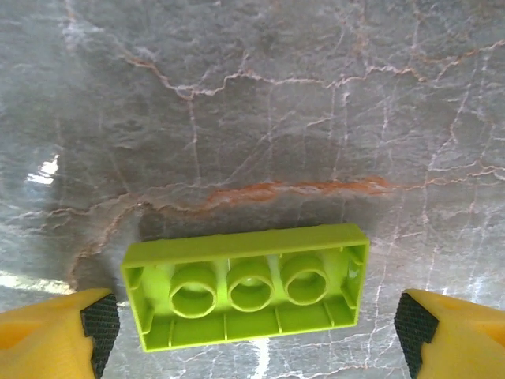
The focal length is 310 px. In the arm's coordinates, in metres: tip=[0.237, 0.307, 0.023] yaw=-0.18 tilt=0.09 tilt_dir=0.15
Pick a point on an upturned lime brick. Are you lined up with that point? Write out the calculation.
Upturned lime brick: at (246, 287)
Going straight down, the gripper lands at: (256, 303)
Gap right in the image ~ -0.003 m
Gap up in the image ~ 0.007 m
Image right, in the arm's axes = (cos(yaw), sin(yaw)) = (cos(-0.18), sin(-0.18)) = (0.984, -0.179)
Image up, in the arm's axes = (-sin(yaw), cos(yaw)) = (0.179, 0.984)
Move = gap right * image right + gap up * image up = -0.003 * (0.984, -0.179) + 0.007 * (0.179, 0.984) = (-0.002, 0.007) m
Goal = tip + move = (0.237, 0.307) + (-0.002, 0.007) = (0.235, 0.314) m
Distance to move = sqrt((-0.002)**2 + 0.007**2) = 0.007 m
Lined up (within 0.02 m)? 0.007 < 0.02, so yes
